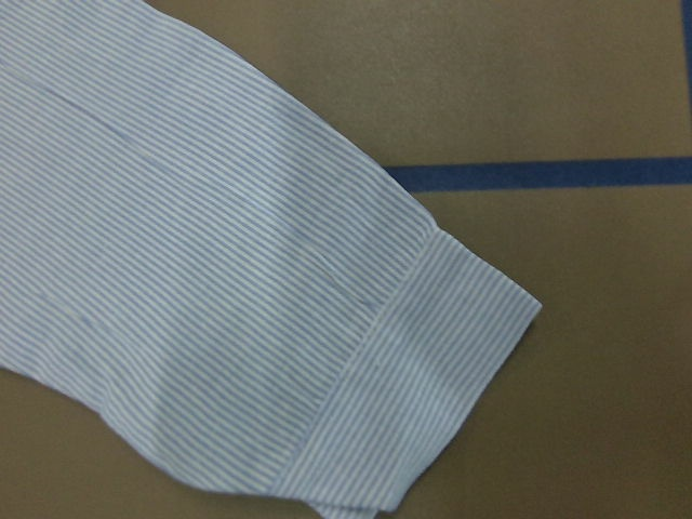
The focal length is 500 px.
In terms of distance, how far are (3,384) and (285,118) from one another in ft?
0.49

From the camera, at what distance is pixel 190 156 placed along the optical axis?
19.3 cm

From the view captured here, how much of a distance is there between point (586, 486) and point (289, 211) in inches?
5.47

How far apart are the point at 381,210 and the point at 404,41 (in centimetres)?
6.8

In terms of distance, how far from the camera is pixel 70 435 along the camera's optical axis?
0.610ft

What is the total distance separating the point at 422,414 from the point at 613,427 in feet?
0.21

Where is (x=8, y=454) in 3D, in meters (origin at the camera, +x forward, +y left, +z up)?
(0.187, 0.128, -0.074)

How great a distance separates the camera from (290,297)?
0.18 metres

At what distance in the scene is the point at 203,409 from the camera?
0.573 feet

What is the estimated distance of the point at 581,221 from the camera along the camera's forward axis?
7.00 inches

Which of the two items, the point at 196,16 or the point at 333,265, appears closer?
the point at 333,265

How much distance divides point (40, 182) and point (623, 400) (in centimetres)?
23.2

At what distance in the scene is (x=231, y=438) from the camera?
172 millimetres

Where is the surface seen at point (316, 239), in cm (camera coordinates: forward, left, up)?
(18.0, 1.1, 0.7)

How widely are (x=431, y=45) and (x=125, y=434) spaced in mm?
182

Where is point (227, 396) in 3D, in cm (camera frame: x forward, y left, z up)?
(17.4, 4.2, -4.8)

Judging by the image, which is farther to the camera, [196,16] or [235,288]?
[196,16]

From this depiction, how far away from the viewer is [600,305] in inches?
6.84

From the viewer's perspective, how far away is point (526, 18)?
0.621 feet

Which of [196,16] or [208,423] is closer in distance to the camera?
[208,423]

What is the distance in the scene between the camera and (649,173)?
0.18 m
